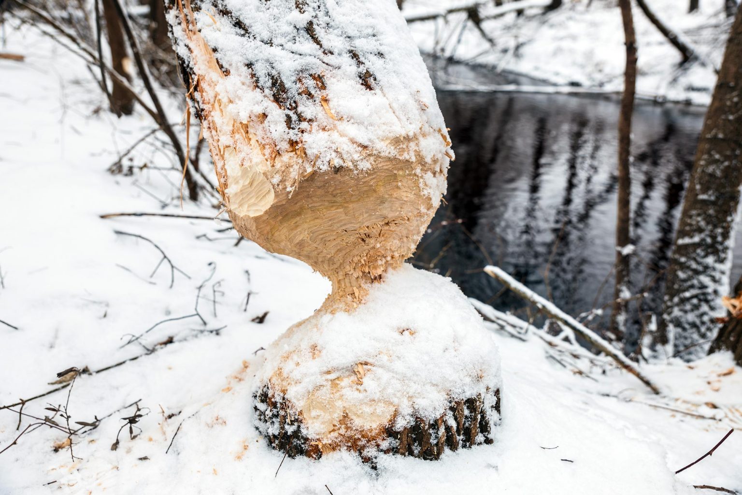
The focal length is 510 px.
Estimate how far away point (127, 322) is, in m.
1.497
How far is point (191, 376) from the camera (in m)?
1.372
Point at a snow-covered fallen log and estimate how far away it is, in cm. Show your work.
Location: (569, 323)
Opposite edges: (486, 266), (660, 391)
Apparent size = sqrt((660 - 486)^2 + (391 - 266)^2) = 214 px
Actual size: about 75.0 cm
Distance = focal length * actual size / apparent size = 510 * 75.0 / 214 = 178.7 cm
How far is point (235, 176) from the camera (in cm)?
96.1
